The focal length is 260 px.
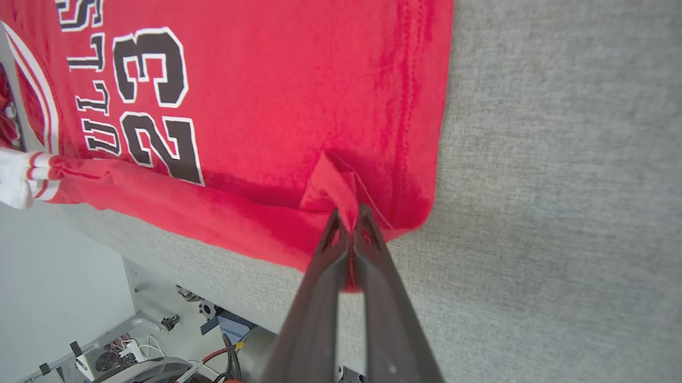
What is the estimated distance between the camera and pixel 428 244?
11.7 cm

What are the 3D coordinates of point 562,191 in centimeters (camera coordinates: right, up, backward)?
(7.8, -0.1, -9.1)

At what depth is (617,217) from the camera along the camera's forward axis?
8.6 centimetres

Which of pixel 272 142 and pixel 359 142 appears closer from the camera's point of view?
pixel 359 142

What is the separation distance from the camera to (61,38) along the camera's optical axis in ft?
0.65

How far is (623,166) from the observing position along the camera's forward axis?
0.08m

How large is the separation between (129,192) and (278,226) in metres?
0.12

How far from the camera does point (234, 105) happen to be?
0.14 m

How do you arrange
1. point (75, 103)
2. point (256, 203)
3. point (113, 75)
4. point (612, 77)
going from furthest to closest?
point (75, 103) > point (113, 75) > point (256, 203) > point (612, 77)

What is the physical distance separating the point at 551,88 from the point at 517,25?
0.02 meters

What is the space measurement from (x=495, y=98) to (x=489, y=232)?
0.05 meters

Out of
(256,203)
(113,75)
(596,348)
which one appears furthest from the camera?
(113,75)

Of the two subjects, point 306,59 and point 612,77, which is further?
point 306,59

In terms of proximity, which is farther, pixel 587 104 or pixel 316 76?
pixel 316 76

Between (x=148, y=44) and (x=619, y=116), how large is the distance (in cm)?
22.7

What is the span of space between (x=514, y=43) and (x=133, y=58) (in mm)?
209

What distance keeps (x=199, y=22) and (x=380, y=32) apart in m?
0.10

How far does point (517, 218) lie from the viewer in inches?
3.91

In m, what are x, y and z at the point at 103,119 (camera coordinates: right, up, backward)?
(-0.186, 0.056, -0.198)

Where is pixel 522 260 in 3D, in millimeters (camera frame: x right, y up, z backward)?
(72, -28, -103)

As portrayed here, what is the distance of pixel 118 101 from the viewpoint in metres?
0.18

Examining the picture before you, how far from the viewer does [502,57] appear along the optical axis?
8.7 centimetres

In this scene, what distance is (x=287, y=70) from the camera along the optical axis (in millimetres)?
119
